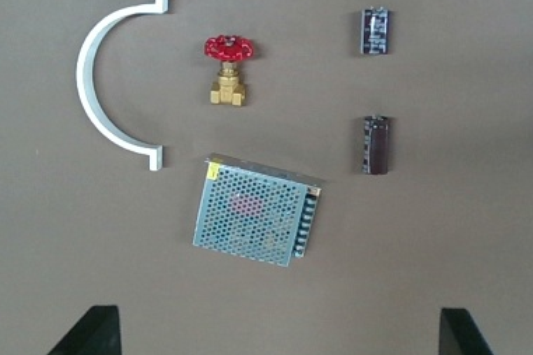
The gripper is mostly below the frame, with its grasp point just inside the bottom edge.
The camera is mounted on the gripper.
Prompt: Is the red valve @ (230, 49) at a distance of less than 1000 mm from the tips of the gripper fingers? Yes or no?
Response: yes

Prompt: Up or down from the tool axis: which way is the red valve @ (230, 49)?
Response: up

